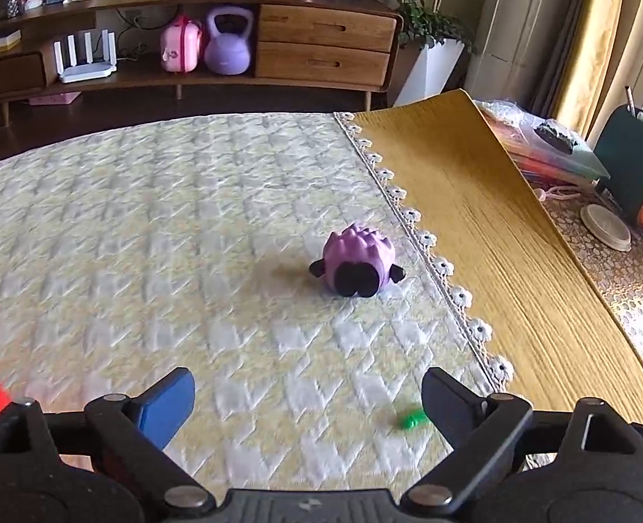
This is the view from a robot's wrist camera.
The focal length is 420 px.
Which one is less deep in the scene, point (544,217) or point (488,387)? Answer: point (488,387)
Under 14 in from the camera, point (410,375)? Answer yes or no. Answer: Yes.
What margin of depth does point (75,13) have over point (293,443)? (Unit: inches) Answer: 36.7
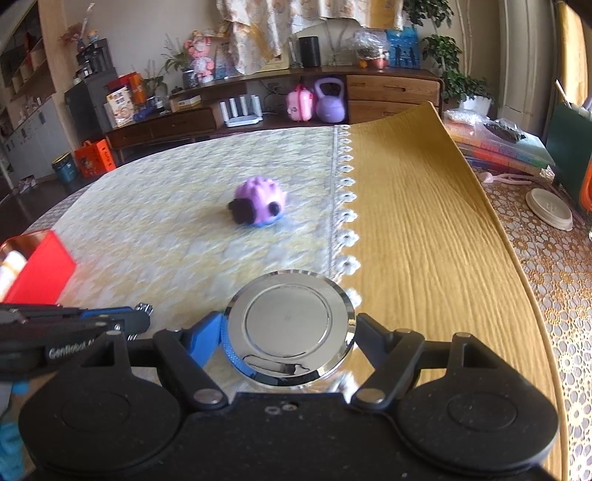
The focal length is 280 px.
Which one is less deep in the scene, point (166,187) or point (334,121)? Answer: point (166,187)
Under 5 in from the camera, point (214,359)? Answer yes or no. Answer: No.
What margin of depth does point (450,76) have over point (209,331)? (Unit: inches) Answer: 36.5
